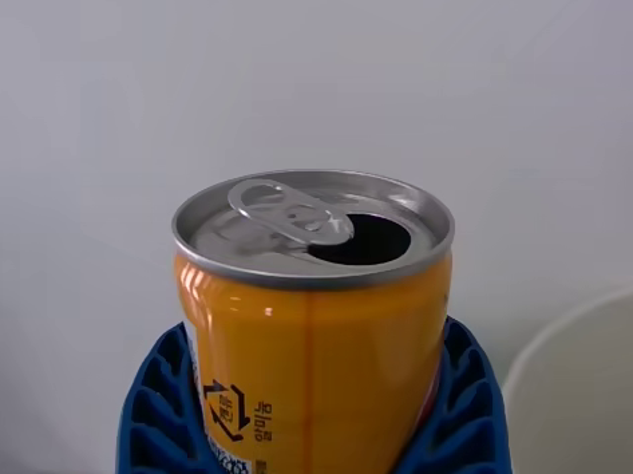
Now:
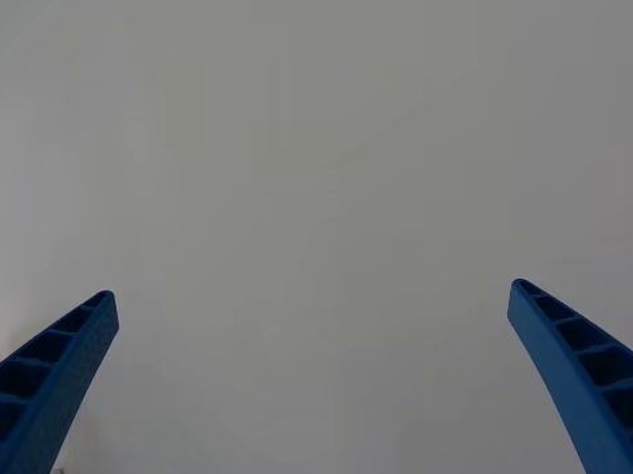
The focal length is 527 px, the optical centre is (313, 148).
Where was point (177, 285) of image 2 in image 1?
[35, 117]
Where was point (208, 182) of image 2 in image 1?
[54, 12]
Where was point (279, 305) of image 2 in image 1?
[138, 119]
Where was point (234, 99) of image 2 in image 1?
out of view
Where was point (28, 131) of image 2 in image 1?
out of view
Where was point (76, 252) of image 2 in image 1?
out of view
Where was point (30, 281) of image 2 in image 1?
out of view
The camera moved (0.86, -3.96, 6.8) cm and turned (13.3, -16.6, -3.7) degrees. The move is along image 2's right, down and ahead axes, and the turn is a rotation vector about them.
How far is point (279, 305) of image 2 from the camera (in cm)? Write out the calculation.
In image 1: (138, 119)
Lens distortion: small
Without the rotation = (138, 119) rotated by (-13.3, 16.6, 3.7) degrees = (294, 235)
Disparity in y = 235 - 305 = -70 px
Pixels from centre = 235 - 148 = 87 px
Depth = (focal length × move down - pixels from centre × move ahead) / disparity = (527 × (-3.96) - 87 × 6.8) / (-70) = (-2086.92 - 591.6) / (-70) = -2678.52 / (-70) = 38.3 cm
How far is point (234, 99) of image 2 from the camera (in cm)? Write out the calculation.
In image 1: out of view, so can't triangulate
Depth ≈ 38.2 cm
